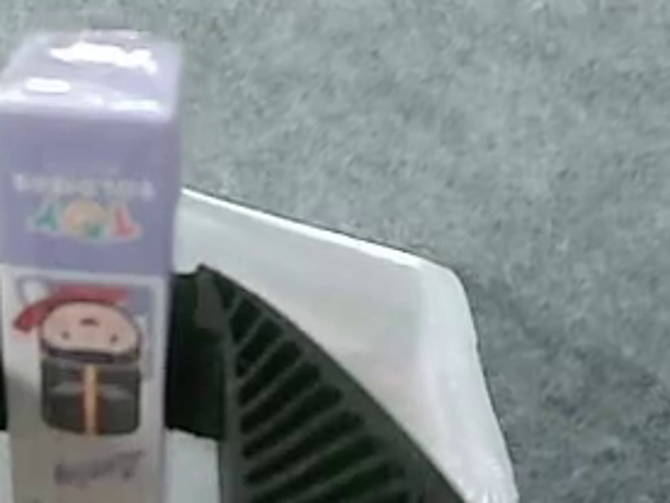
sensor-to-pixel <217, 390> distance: 0.12 metres
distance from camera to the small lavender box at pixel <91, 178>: 0.11 metres
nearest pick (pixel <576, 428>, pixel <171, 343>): pixel <171, 343>
